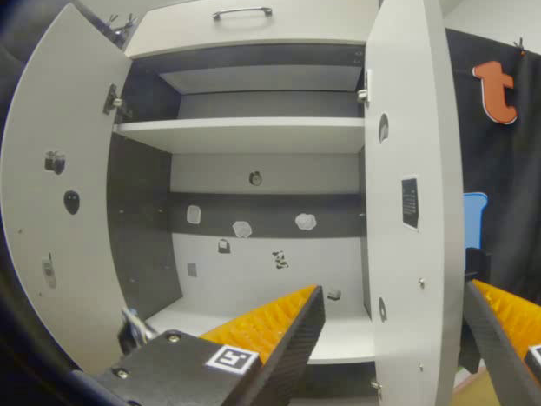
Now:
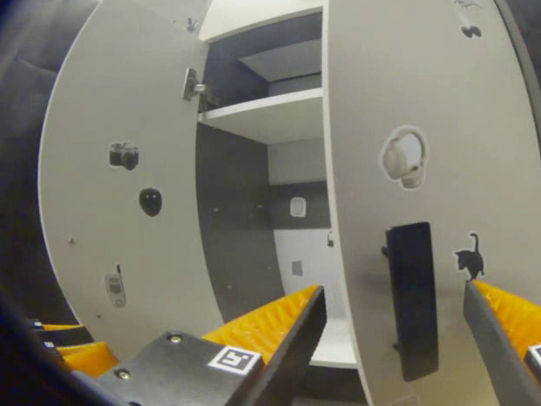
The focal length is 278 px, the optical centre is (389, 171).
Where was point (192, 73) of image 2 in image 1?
[113, 88]
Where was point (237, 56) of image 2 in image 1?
[157, 72]
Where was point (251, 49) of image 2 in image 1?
[171, 68]
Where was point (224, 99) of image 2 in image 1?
[139, 113]
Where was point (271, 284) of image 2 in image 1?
[169, 282]
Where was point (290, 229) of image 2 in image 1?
[186, 233]
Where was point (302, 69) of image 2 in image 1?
[219, 86]
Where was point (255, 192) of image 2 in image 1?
[157, 198]
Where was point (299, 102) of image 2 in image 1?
[192, 127]
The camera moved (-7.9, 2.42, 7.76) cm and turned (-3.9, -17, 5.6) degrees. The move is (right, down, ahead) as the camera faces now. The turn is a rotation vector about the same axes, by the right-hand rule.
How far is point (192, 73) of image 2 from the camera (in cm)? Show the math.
Match in image 1: (113, 88)
Lens distortion: too large to triangulate
Depth by eye ≈ 30.6 cm
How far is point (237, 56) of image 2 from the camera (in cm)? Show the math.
Match in image 1: (157, 72)
Lens distortion: too large to triangulate
Depth by eye ≈ 42.2 cm
